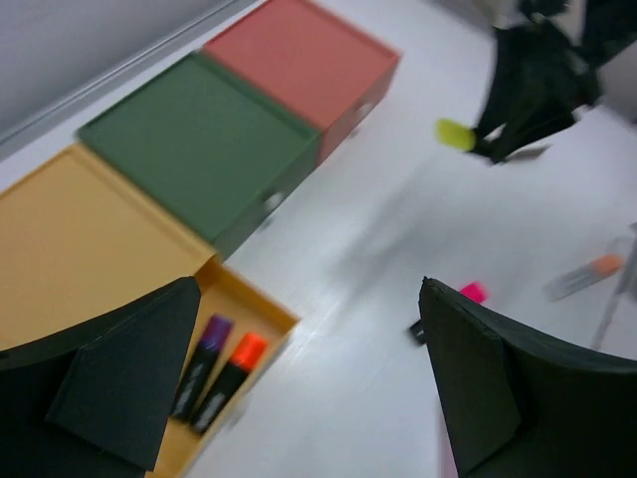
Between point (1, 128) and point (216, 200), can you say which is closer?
point (216, 200)

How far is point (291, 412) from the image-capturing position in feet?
1.292

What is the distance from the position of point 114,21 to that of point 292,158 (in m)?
0.329

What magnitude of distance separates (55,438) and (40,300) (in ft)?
1.092

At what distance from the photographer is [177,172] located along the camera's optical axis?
0.409 meters

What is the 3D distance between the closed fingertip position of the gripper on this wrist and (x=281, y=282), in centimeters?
30.5

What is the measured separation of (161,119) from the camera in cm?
43.4

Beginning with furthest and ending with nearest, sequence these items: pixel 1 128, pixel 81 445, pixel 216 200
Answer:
pixel 1 128, pixel 216 200, pixel 81 445

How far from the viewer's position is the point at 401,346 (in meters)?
0.438

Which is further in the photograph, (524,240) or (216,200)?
(524,240)

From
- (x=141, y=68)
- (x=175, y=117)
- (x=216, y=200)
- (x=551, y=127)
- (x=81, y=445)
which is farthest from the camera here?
(x=141, y=68)

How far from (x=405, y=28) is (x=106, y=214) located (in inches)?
22.74

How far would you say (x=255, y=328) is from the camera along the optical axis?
422mm

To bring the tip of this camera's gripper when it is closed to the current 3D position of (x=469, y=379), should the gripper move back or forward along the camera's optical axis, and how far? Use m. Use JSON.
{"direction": "back", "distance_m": 0.050}

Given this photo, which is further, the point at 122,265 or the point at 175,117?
the point at 175,117

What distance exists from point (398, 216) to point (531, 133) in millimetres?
198

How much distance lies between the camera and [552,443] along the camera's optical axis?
65 millimetres

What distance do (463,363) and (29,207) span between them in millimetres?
424

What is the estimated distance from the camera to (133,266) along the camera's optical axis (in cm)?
36.3

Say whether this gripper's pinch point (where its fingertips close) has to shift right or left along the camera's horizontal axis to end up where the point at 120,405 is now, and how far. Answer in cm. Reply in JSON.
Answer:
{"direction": "left", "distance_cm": 4.2}

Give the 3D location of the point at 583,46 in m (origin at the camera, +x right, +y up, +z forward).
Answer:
(0.180, 0.133, 0.266)

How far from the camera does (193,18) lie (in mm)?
619

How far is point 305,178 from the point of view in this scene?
51.2 cm

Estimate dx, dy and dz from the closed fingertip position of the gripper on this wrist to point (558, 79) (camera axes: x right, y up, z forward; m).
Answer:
(0.178, 0.134, 0.130)

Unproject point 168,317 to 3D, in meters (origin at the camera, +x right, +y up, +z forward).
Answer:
(-0.049, -0.025, 0.124)

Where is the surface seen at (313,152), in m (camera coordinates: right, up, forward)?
(-0.011, 0.105, 0.475)

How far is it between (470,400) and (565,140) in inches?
25.63
